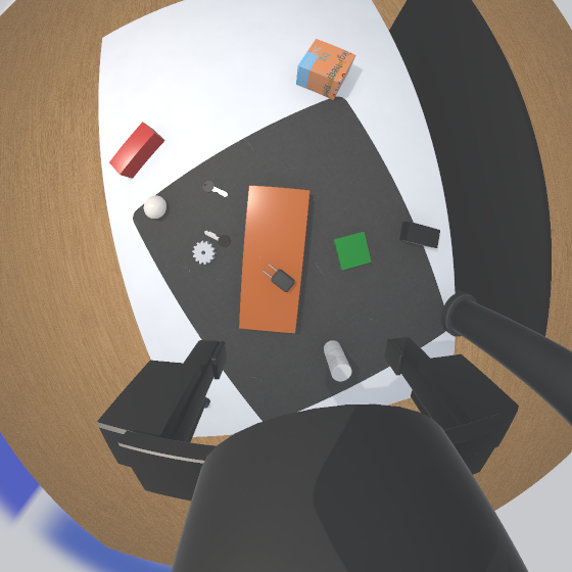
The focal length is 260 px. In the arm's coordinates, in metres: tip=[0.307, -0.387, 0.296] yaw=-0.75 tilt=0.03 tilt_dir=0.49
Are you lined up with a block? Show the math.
Block: pixel (420, 234)
Spot straight below the gripper: (291, 267)
Error right in the image ≈ 0.218 m
Error up in the image ≈ 0.060 m
Image right, in the arm's axes = (cos(yaw), sin(yaw)) = (cos(-0.75), sin(-0.75)) = (0.732, -0.682)
Image up, in the arm's axes = (-sin(yaw), cos(yaw)) = (0.682, 0.732)
Move = error right × image right + error up × image up = 0.218 × (0.732, -0.682) + 0.060 × (0.682, 0.732) = (0.200, -0.105) m
Goal = tip + move = (0.307, -0.387) + (0.200, -0.105) = (0.507, -0.492) m
Distance to move = √(0.200² + (-0.105)²) = 0.226 m
Lined up (within 0.02 m)? 0.226 ≥ 0.02, so no
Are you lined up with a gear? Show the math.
Gear: pixel (200, 253)
Spot straight below the gripper: (291, 267)
Error right in the image ≈ -0.149 m
Error up in the image ≈ 0.022 m
Image right, in the arm's axes = (cos(yaw), sin(yaw)) = (cos(-0.75), sin(-0.75)) = (0.732, -0.682)
Image up, in the arm's axes = (-sin(yaw), cos(yaw)) = (0.682, 0.732)
Move = error right × image right + error up × image up = -0.149 × (0.732, -0.682) + 0.022 × (0.682, 0.732) = (-0.094, 0.118) m
Goal = tip + move = (0.307, -0.387) + (-0.094, 0.118) = (0.213, -0.269) m
Distance to move = √((-0.094)² + 0.118²) = 0.151 m
Lined up (within 0.02 m)? 0.151 ≥ 0.02, so no
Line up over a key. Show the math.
Key: pixel (220, 239)
Spot straight below the gripper: (291, 267)
Error right in the image ≈ -0.116 m
Error up in the image ≈ 0.044 m
Image right, in the arm's axes = (cos(yaw), sin(yaw)) = (cos(-0.75), sin(-0.75)) = (0.732, -0.682)
Image up, in the arm's axes = (-sin(yaw), cos(yaw)) = (0.682, 0.732)
Move = error right × image right + error up × image up = -0.116 × (0.732, -0.682) + 0.044 × (0.682, 0.732) = (-0.055, 0.111) m
Goal = tip + move = (0.307, -0.387) + (-0.055, 0.111) = (0.252, -0.276) m
Distance to move = √((-0.055)² + 0.111²) = 0.124 m
Already lined up (within 0.02 m)? 0.124 ≥ 0.02, so no
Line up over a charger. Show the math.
Charger: pixel (281, 279)
Spot straight below the gripper: (291, 267)
Error right in the image ≈ -0.015 m
Error up in the image ≈ -0.014 m
Image right, in the arm's axes = (cos(yaw), sin(yaw)) = (cos(-0.75), sin(-0.75)) = (0.732, -0.682)
Image up, in the arm's axes = (-sin(yaw), cos(yaw)) = (0.682, 0.732)
Move = error right × image right + error up × image up = -0.015 × (0.732, -0.682) + (-0.014) × (0.682, 0.732) = (-0.021, 0.000) m
Goal = tip + move = (0.307, -0.387) + (-0.021, 0.000) = (0.286, -0.387) m
Distance to move = √((-0.021)² + 0.000²) = 0.021 m
Already lined up (within 0.02 m)? 0.021 ≥ 0.02, so no
